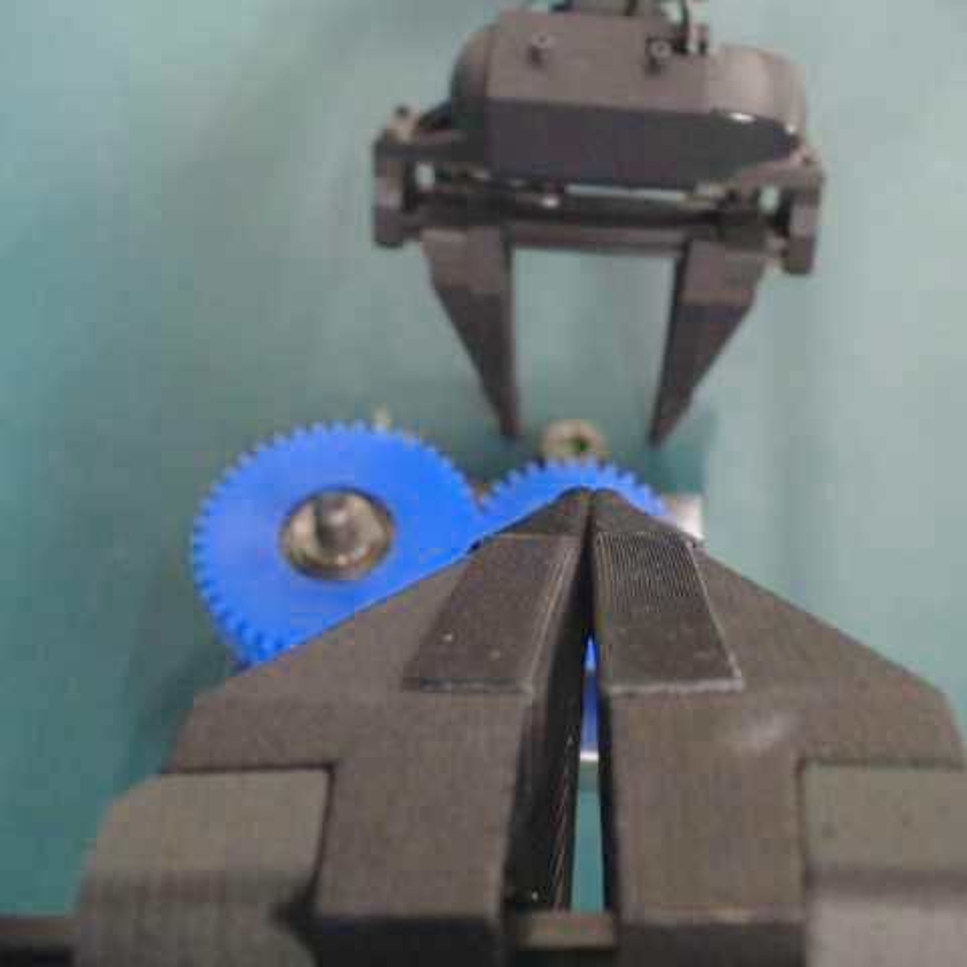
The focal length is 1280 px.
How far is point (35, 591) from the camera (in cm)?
41.0
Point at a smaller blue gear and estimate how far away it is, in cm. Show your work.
Pixel: (266, 605)
Edge pixels: (200, 587), (443, 457)
Span in pixels = √((443 - 200)² + (587 - 457)²) = 276 px
Actual span ≈ 8.1 cm
Depth = focal length · actual span / span in pixels = 1280 · 8.1 / 276 = 37.6 cm
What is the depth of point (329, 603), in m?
0.37
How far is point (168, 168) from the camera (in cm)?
53.1
